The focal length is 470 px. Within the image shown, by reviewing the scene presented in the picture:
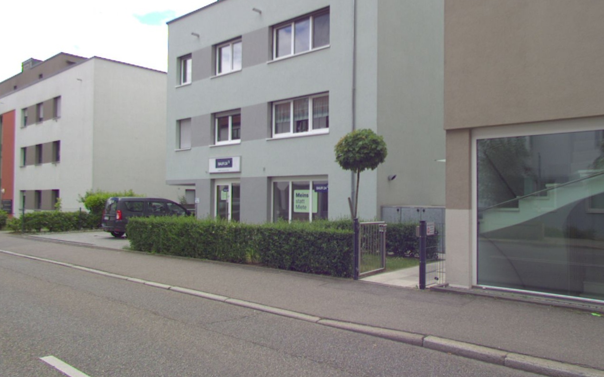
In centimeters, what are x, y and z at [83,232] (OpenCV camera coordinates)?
(-1034, 202, 2277)

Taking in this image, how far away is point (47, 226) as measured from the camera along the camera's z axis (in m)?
21.7

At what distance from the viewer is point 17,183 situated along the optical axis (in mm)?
35336

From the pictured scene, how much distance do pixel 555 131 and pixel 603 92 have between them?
2.58 ft

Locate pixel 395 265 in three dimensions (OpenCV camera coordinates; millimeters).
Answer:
(2061, 1626, 10288)

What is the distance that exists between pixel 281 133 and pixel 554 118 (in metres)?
13.4

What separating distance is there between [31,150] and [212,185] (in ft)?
68.4

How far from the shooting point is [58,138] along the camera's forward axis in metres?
30.3

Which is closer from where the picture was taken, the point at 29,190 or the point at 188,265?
the point at 188,265

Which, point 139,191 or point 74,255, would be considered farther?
point 139,191

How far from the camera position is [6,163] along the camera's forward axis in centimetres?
3727

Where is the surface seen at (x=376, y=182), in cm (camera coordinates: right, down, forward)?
(220, -18, 1385)

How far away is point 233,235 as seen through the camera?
10.9 meters

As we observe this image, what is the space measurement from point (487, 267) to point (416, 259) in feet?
10.5

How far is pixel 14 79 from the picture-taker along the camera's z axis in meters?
40.5

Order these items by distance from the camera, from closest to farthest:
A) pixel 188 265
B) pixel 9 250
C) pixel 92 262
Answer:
pixel 188 265, pixel 92 262, pixel 9 250

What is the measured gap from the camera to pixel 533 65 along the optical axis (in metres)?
6.82

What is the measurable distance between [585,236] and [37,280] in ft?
62.0

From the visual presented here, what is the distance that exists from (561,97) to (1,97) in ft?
157

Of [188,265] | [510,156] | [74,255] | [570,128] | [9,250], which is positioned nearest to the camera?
[570,128]

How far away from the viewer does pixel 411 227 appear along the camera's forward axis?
1136 centimetres

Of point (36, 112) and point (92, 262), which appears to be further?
point (36, 112)

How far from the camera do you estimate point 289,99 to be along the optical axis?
1647 cm
